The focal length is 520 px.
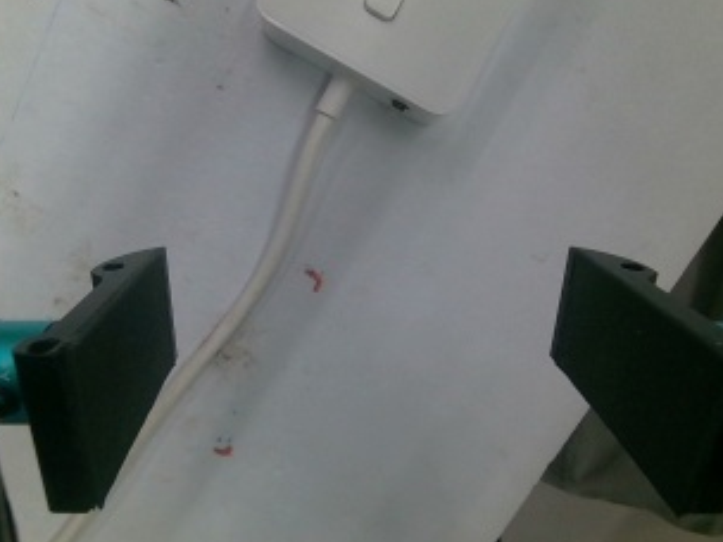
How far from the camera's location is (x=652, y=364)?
85mm

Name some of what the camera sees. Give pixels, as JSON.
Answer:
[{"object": "square button", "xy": [386, 5]}]

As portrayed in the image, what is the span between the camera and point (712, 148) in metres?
0.24

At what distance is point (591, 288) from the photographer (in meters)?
0.10

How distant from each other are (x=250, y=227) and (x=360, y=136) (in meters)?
0.06

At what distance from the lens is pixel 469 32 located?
193 mm

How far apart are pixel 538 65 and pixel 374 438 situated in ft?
0.60

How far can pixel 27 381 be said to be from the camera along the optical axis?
66 mm

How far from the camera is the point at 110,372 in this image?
7.8cm

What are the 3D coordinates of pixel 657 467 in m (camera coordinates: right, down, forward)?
(0.046, 0.031, 0.084)

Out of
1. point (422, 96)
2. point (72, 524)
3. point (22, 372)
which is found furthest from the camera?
point (72, 524)

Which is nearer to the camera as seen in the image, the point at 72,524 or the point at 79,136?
the point at 79,136

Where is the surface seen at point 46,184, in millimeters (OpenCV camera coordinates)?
(-141, -39, 219)

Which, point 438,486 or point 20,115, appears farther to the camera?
point 438,486

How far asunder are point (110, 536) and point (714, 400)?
0.28m

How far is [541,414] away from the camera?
25.3 cm

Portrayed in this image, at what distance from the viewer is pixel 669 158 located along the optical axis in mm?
236

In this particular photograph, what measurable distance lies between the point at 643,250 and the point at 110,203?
0.24 m
